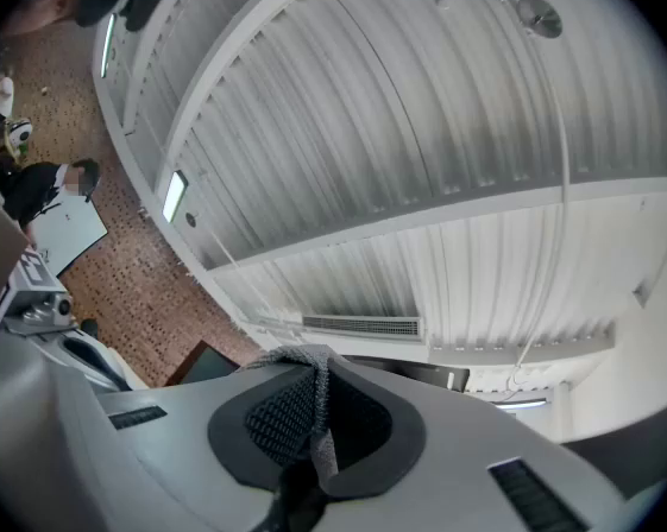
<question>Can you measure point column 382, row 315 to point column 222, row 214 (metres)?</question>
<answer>2.431m.</answer>
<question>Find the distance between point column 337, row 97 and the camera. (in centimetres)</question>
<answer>92.5cm.</answer>
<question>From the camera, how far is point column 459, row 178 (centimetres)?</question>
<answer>97.5cm.</answer>
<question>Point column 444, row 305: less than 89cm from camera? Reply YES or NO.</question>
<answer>NO.</answer>
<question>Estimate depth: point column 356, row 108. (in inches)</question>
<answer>36.9in.</answer>
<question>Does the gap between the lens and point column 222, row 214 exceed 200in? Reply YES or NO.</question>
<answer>NO.</answer>
